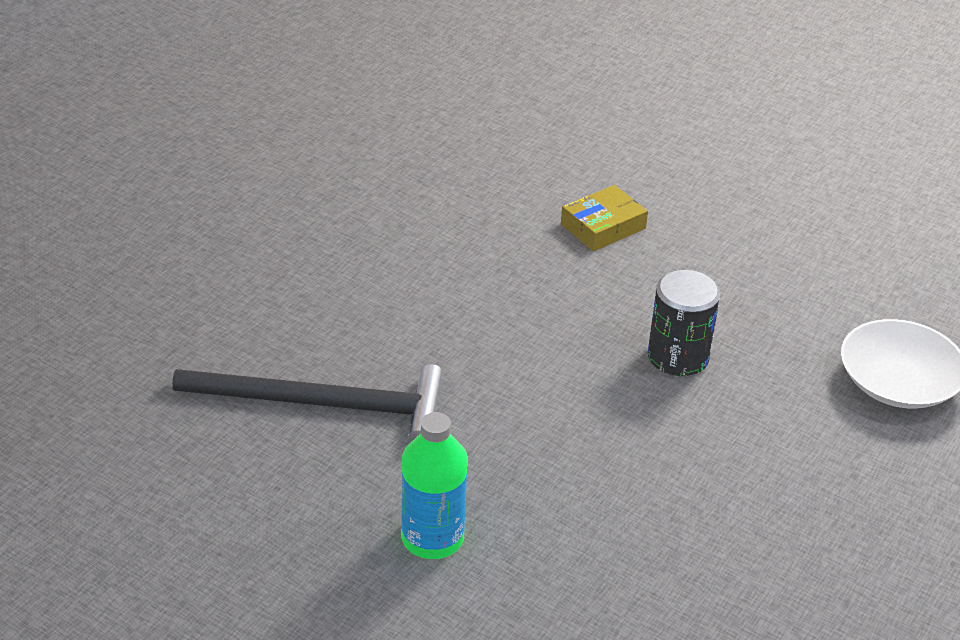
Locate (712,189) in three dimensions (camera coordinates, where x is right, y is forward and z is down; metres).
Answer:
(0.316, 2.266, -0.177)

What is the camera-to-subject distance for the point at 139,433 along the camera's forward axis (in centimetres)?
187.5

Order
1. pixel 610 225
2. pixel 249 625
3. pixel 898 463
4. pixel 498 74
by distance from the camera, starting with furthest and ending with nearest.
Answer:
1. pixel 498 74
2. pixel 610 225
3. pixel 898 463
4. pixel 249 625

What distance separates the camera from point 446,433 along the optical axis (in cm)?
166.2

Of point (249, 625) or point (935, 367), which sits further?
point (935, 367)

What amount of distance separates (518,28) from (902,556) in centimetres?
112.3

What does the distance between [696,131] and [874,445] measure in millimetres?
638

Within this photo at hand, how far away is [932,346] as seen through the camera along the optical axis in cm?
200.3

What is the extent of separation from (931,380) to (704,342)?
0.281 metres

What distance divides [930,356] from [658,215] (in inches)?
16.32

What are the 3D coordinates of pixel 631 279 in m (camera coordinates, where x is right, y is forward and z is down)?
(0.192, 2.113, -0.051)

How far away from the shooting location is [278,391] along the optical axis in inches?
74.98

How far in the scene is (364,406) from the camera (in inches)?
74.86

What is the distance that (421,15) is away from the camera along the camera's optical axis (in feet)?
8.471

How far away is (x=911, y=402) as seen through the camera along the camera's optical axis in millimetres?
1906

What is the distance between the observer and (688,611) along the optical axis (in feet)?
5.612

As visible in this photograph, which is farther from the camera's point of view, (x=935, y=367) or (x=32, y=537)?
(x=935, y=367)
